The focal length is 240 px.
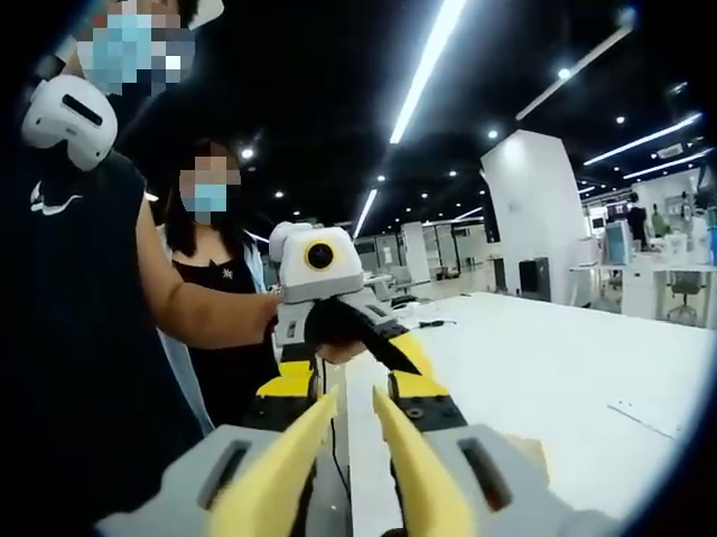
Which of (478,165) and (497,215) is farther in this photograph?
(478,165)

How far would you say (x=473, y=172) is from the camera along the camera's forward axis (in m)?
3.72

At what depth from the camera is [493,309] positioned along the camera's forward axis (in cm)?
124.4

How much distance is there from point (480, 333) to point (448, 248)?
4.92 meters

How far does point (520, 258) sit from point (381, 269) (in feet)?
11.98

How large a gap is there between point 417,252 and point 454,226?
117.2 centimetres

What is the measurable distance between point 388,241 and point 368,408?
554.9cm

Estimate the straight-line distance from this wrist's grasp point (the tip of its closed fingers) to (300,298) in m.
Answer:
0.11

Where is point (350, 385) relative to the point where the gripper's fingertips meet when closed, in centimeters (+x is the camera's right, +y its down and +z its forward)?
(-2.7, 33.7, 61.1)

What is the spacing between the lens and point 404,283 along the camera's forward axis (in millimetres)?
5883

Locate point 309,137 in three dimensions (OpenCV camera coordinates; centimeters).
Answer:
(-55.5, -165.5, 254.2)

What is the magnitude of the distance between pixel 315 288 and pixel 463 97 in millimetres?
2816

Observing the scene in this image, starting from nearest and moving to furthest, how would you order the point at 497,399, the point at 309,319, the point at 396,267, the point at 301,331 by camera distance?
the point at 301,331 → the point at 309,319 → the point at 497,399 → the point at 396,267

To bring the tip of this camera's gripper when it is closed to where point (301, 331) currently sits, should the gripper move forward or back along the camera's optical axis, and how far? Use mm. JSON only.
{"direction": "forward", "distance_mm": 53}

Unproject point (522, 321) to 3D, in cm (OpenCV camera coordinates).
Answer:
(81.4, 24.7, 91.5)

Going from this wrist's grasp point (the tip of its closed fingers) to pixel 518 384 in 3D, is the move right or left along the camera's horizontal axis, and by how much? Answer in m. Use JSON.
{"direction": "right", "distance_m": 0.446}

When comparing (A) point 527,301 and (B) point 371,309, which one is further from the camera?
(A) point 527,301

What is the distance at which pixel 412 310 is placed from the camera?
5.348ft

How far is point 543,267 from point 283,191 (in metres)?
4.19

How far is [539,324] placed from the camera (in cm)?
80.8

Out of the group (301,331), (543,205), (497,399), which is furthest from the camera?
(543,205)

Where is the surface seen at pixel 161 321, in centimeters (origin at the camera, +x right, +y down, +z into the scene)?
(-31.8, 8.4, 28.6)

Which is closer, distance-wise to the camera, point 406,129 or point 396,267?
point 406,129

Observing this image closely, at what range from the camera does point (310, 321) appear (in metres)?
0.20

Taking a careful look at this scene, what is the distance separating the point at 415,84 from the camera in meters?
1.49

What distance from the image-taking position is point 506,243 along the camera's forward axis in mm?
2890

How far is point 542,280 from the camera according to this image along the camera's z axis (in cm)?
211.9
